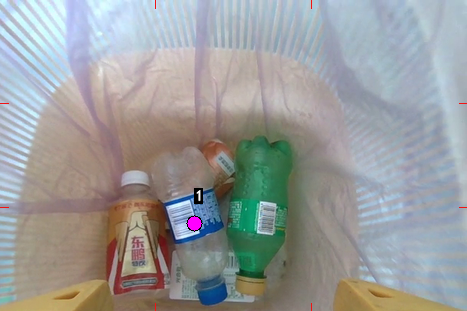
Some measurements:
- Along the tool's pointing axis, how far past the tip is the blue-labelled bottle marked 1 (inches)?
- Something like 6.9 inches.
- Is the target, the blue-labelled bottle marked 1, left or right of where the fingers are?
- Left, as far as I can tell.
